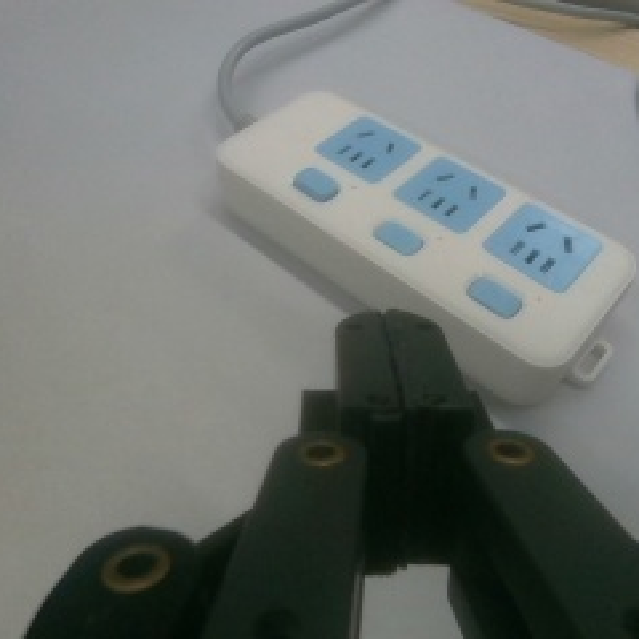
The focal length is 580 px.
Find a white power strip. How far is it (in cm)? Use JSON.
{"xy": [437, 243], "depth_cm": 21.5}
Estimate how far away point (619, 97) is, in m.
0.33
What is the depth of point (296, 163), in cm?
24.1
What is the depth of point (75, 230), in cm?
25.6
